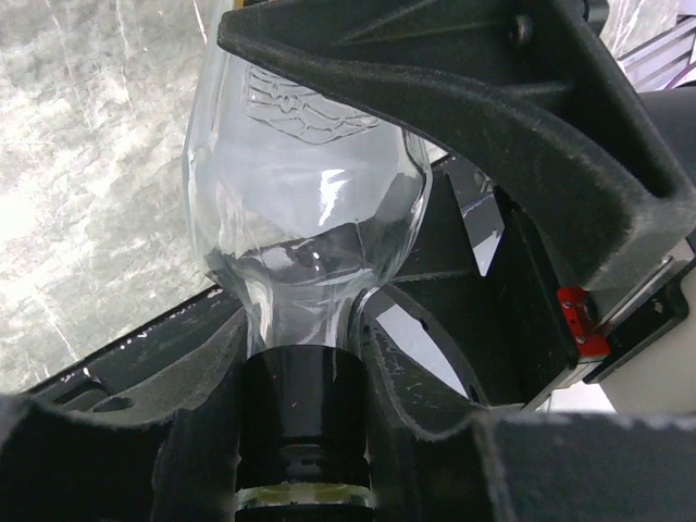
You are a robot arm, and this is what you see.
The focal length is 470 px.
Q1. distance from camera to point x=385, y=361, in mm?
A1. about 100 millimeters

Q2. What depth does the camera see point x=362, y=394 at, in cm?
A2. about 11.8 centimeters

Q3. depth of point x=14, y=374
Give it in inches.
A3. about 10.3 inches

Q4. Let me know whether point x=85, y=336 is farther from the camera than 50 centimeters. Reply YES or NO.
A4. NO

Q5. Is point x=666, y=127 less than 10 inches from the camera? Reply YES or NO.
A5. YES

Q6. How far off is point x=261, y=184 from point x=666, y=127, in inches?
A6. about 4.1 inches

